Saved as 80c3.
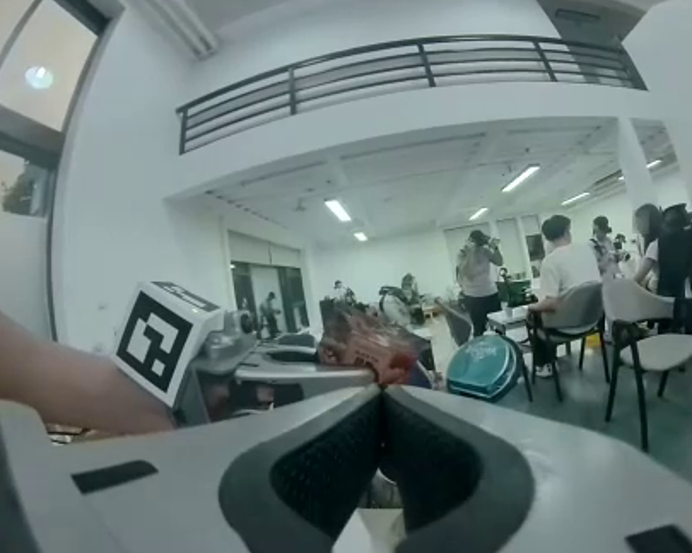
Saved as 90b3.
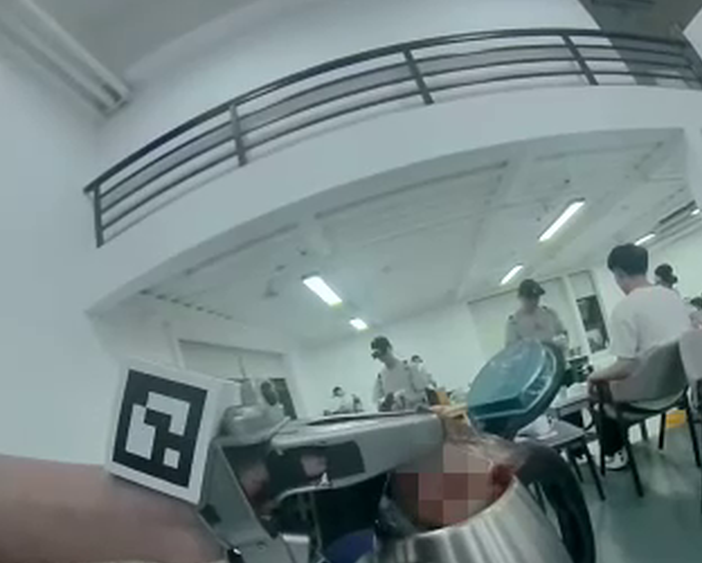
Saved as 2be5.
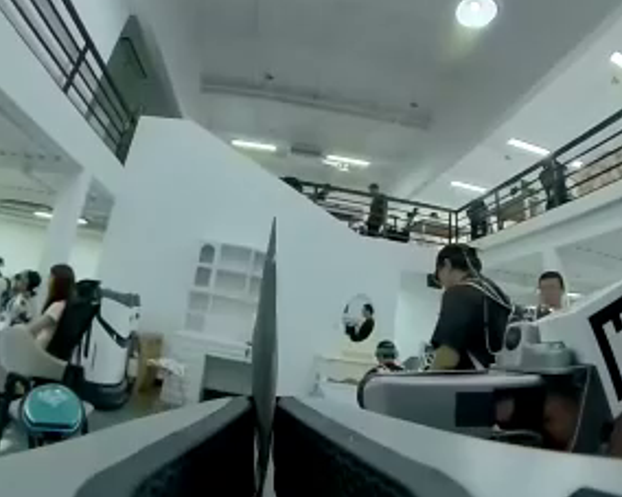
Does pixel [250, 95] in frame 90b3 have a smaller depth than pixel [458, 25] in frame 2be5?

Yes

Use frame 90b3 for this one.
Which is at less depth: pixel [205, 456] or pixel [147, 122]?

Pixel [205, 456]

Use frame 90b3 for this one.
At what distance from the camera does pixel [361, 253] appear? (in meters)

4.42 m

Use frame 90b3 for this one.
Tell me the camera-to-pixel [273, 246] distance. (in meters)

3.64 m

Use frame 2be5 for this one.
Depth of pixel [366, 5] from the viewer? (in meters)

4.79 m

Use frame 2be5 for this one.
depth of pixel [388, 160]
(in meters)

9.76 m

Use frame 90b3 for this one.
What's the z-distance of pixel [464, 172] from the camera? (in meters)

3.27 m

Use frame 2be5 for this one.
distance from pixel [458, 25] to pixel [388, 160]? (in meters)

5.06 m

